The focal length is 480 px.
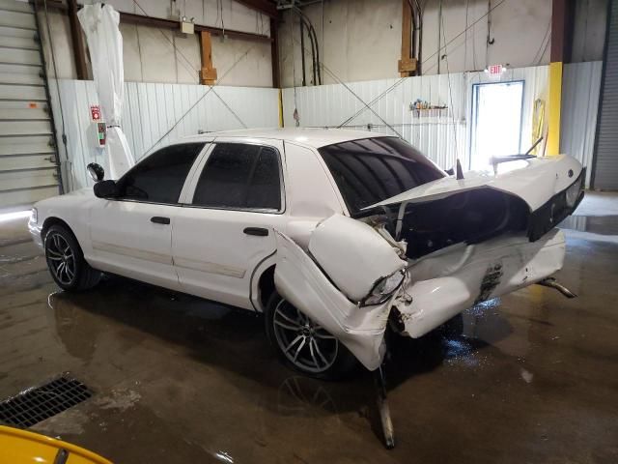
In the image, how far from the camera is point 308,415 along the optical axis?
2734mm

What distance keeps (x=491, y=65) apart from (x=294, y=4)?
5439mm

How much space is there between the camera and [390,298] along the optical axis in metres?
2.55

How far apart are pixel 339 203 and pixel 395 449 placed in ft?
4.48

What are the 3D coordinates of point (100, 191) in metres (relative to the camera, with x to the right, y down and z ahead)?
(-1.74, -0.33, 4.04)

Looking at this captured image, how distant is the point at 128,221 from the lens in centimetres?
395

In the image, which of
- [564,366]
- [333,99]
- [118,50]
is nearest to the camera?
[564,366]

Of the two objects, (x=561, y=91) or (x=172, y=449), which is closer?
(x=172, y=449)

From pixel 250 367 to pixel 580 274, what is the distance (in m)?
3.56

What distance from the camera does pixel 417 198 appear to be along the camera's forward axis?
2.73 meters

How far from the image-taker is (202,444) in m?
2.53

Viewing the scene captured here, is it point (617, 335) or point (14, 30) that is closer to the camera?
point (617, 335)

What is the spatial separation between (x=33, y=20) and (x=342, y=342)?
9.45m

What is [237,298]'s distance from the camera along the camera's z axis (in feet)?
11.0

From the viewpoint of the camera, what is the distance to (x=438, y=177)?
367cm

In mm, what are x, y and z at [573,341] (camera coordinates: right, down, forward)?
(1891, 785, 3471)

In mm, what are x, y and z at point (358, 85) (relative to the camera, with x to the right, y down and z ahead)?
(1190, -3501, 11602)

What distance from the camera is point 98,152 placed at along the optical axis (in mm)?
9531

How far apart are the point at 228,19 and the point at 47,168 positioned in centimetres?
572

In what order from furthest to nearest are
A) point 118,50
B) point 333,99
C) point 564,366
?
point 333,99 → point 118,50 → point 564,366

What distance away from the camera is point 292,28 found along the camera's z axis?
13.2 meters

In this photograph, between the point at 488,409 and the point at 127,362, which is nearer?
the point at 488,409

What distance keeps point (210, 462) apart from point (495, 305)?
2.80 m
